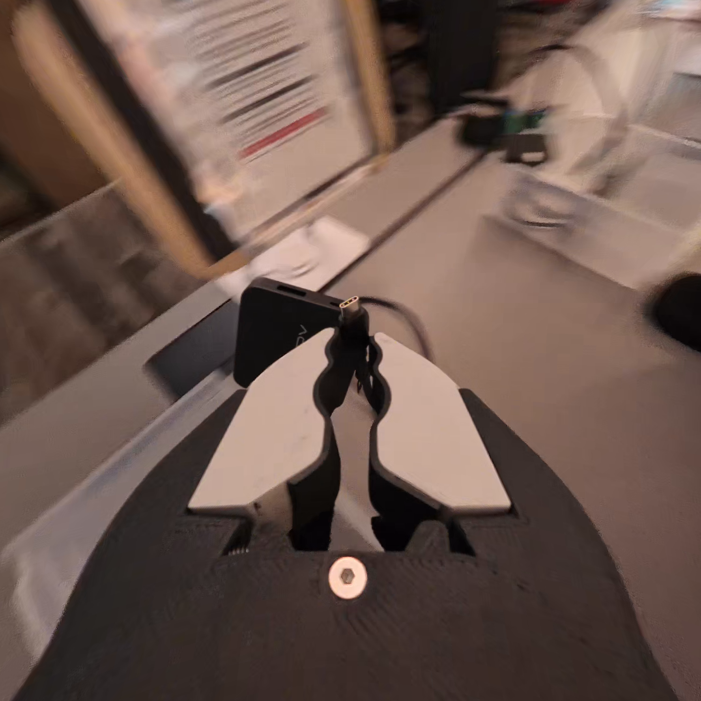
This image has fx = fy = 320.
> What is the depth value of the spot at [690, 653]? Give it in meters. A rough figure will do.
Somewhere near 0.25 m.
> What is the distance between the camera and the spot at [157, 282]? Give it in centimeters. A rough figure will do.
Estimated at 165 cm.
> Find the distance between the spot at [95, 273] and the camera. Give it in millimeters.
That's 1743 mm.
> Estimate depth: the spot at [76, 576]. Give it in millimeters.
Roughly 284 mm from the viewpoint.
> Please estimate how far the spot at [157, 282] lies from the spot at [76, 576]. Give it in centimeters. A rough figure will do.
My estimate is 164 cm.
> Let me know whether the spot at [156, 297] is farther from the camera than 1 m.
yes
